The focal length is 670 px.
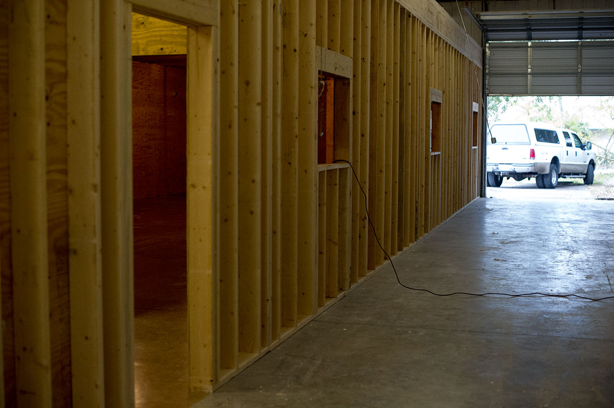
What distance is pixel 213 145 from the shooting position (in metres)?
4.12

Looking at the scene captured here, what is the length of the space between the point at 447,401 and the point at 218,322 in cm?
150

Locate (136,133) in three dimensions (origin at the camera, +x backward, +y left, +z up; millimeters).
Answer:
(-16016, 4100, 1703)

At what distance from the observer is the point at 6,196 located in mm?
2885

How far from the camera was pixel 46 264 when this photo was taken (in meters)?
2.94

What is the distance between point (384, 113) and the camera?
8305 mm

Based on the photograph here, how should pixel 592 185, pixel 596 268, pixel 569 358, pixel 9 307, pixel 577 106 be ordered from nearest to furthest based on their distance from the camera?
pixel 9 307 < pixel 569 358 < pixel 596 268 < pixel 592 185 < pixel 577 106

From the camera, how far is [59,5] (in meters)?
3.01

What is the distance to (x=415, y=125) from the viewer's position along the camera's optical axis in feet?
32.9

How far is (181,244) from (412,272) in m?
3.67

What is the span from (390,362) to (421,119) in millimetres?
6302

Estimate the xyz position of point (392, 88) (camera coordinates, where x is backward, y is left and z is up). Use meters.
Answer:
(-8.66, -1.11, 1.51)

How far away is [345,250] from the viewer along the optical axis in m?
6.88

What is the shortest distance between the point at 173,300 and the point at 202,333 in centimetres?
245

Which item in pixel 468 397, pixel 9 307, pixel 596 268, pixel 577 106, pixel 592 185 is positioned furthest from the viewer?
pixel 577 106

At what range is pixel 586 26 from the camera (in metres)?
16.7

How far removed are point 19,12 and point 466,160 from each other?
44.2 feet

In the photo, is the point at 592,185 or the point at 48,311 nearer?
the point at 48,311

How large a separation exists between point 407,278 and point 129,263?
15.6 ft

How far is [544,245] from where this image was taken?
9.88 meters

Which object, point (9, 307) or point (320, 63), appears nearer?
point (9, 307)

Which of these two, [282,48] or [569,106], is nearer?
[282,48]

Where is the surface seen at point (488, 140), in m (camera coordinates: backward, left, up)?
(-21.75, -5.92, 2.08)
